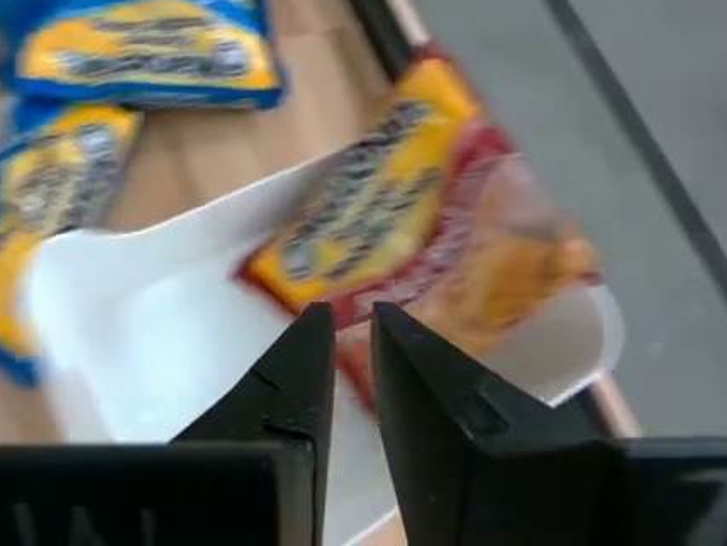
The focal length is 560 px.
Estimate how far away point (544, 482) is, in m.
0.043
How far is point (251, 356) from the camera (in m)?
0.259
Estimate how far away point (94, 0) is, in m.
0.281
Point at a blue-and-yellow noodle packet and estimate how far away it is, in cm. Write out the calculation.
Location: (146, 19)
Opposite edges: (25, 18), (267, 22)
Size in the image = √((267 - 25)² + (22 - 18)²) = 242 px
Real size ≈ 12.5 cm
Distance = focal length × real size / size in the image = 560 × 12.5 / 242 = 28.9 cm
